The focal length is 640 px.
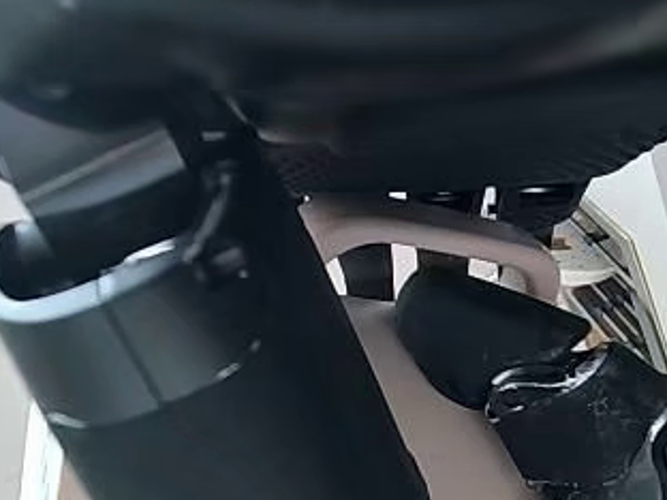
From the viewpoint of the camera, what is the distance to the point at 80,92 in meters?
0.058

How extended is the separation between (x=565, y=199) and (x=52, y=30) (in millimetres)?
92

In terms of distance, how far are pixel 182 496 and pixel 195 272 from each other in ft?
0.079

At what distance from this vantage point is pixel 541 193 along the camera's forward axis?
0.117 meters

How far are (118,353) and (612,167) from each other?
6.3 centimetres

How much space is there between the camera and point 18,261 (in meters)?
0.063

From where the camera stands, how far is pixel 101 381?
61mm

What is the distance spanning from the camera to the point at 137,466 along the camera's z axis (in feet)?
0.209

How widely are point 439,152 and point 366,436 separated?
32mm

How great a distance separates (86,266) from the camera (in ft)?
0.206

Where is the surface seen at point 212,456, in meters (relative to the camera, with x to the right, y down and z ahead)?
(-0.012, 0.021, 0.064)

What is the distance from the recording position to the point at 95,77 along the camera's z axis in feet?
0.184

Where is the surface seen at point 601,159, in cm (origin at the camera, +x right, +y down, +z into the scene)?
(3.1, -1.0, 7.4)

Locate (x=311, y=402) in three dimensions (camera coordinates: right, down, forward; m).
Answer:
(-0.002, 0.016, 0.066)

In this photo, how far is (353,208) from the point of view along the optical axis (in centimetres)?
10.8

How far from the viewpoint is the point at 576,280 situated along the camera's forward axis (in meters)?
0.670

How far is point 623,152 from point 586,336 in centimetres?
3.8

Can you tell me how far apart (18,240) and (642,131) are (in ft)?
0.198
